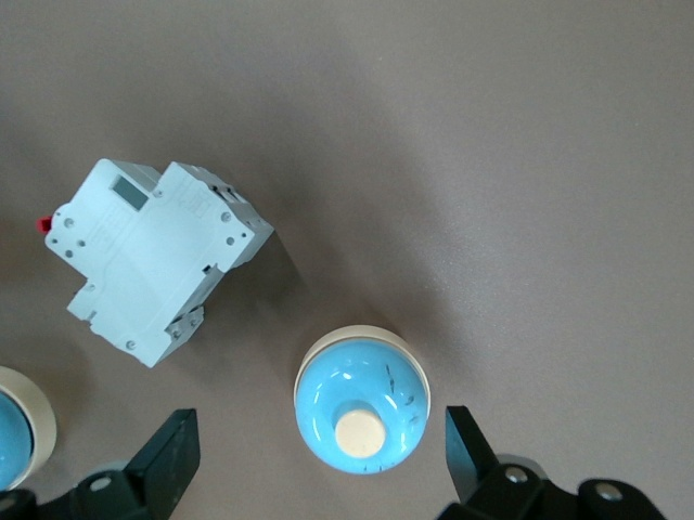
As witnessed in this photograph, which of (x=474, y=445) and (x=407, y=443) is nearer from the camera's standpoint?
(x=474, y=445)

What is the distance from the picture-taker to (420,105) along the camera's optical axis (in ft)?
0.611

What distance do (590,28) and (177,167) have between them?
18.2cm

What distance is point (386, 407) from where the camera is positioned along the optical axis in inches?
6.55

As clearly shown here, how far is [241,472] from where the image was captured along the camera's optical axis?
0.214 metres

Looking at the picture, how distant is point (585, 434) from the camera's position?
20.2 centimetres

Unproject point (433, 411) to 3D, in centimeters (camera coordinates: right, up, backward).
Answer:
(4.1, -7.3, -20.5)

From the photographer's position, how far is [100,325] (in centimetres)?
17.0

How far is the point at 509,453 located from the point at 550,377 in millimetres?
43

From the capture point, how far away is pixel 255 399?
0.683 ft

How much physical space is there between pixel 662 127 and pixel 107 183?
0.234 meters

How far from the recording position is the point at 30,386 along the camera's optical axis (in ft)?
0.693

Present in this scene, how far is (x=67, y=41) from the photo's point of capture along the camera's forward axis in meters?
0.189

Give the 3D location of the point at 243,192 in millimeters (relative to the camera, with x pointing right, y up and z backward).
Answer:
(-49, 32, -195)

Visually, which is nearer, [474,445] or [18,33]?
[474,445]

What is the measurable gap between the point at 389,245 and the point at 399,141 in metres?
0.047

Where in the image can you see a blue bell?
(361, 412)
